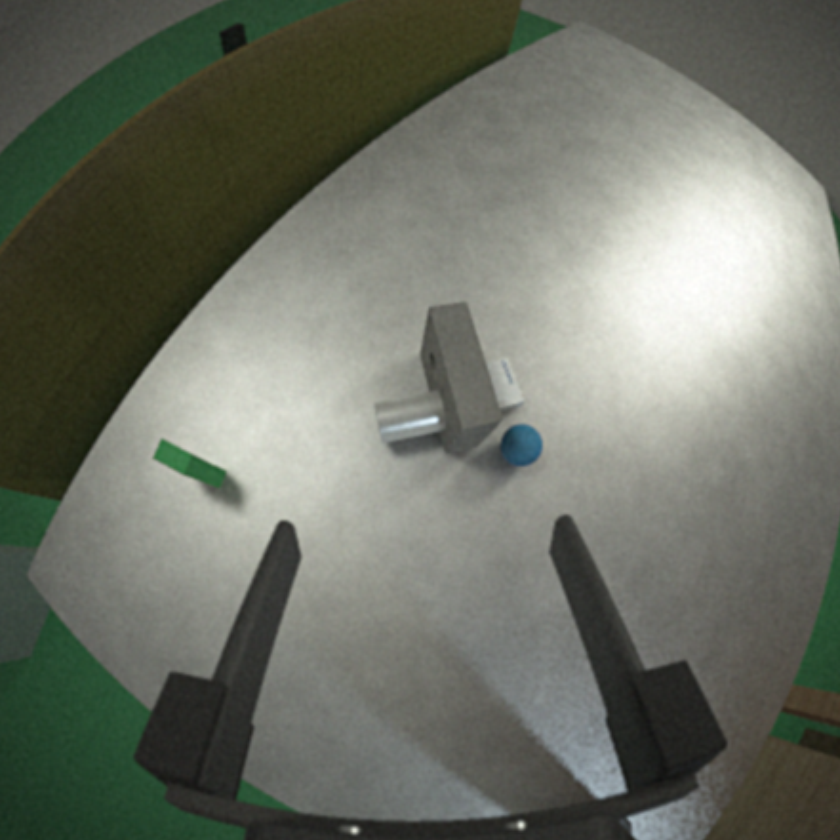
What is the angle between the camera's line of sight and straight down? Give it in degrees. 17
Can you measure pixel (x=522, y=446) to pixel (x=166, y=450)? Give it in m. 0.321
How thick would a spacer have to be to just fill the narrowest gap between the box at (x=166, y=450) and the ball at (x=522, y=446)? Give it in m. 0.276
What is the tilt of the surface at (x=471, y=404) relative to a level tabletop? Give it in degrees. 0
